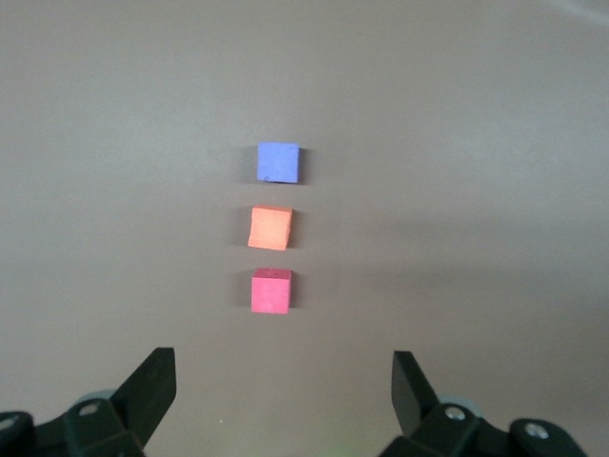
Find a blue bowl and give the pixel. This image doesn't seem to have a blue bowl in it.
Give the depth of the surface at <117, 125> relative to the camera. approx. 618 mm
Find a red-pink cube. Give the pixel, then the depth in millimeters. <271, 290>, 600 mm
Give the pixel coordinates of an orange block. <268, 228>
